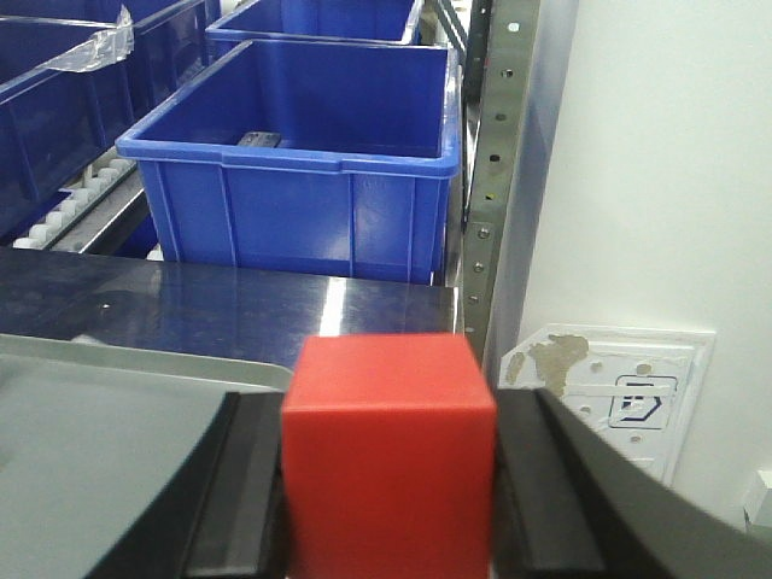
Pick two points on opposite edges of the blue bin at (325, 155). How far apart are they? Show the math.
Physical span ≈ 34.1 cm
Edges: (122, 137), (457, 168)
Apparent span = √((457 - 122)² + (168 - 137)²) = 336 px
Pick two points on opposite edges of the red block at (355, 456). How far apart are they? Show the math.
Physical span ≈ 3.1 cm
Edges: (282, 456), (492, 456)
Apparent span = 492 - 282 = 210 px
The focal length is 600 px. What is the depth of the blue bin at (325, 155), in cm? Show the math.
Distance from the camera = focal length · physical span / apparent span = 600 · 34.1 / 336 = 60.9 cm
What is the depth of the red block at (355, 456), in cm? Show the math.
Distance from the camera = focal length · physical span / apparent span = 600 · 3.1 / 210 = 8.9 cm
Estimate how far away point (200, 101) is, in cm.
76.5
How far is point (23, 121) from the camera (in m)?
0.752
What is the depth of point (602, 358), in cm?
89.8
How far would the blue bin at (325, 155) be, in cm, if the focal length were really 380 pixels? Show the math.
Distance from the camera = focal length · physical span / apparent span = 380 · 34.1 / 336 = 38.6 cm
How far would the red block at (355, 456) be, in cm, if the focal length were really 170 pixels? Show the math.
Distance from the camera = focal length · physical span / apparent span = 170 · 3.1 / 210 = 2.5 cm
